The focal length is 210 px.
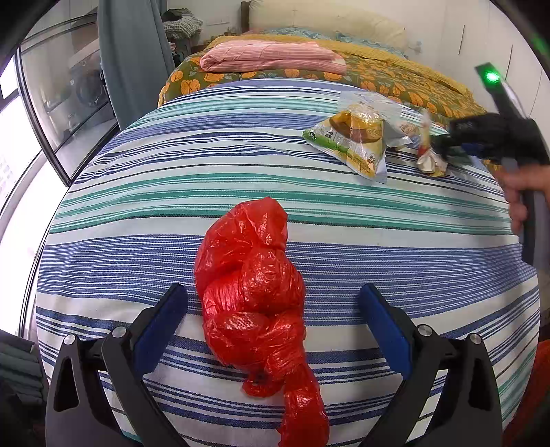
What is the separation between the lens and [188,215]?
14.5 cm

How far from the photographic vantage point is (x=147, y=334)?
6.4 cm

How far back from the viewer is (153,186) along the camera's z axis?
0.164 m

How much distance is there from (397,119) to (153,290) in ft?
1.012

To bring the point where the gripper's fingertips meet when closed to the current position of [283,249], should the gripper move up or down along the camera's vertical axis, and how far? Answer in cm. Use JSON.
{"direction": "up", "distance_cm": 2.6}

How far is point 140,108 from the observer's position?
116.5cm

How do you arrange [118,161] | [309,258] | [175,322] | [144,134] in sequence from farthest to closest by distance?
1. [144,134]
2. [118,161]
3. [309,258]
4. [175,322]

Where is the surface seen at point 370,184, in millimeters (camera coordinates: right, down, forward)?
(84, -40, 168)

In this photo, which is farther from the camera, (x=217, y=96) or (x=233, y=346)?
(x=217, y=96)

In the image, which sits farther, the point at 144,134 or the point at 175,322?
the point at 144,134

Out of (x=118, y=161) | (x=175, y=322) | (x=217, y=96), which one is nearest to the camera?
(x=175, y=322)

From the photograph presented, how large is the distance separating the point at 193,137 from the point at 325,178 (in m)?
0.154

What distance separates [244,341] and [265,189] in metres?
0.117

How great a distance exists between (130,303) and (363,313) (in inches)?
5.47

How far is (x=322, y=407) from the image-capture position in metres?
0.061

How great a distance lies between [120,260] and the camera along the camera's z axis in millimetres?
121

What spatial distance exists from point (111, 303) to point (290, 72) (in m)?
0.513

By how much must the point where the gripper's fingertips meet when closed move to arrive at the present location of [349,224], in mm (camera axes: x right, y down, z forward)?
(54, -39, 12)

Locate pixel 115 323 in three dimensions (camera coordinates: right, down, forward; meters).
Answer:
(-0.100, 0.059, 0.095)

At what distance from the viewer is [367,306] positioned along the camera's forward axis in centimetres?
9.7

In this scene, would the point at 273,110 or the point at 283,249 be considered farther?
the point at 273,110

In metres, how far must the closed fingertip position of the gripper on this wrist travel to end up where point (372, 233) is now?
0.078

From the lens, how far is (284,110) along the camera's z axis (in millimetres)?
253

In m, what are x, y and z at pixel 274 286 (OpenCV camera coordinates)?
(0.000, 0.021, 0.079)

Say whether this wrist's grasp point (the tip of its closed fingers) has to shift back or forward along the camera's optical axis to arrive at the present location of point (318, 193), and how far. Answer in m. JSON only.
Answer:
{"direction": "forward", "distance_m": 0.029}

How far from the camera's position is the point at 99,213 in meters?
0.146

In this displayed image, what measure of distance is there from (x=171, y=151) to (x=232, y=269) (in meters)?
0.174
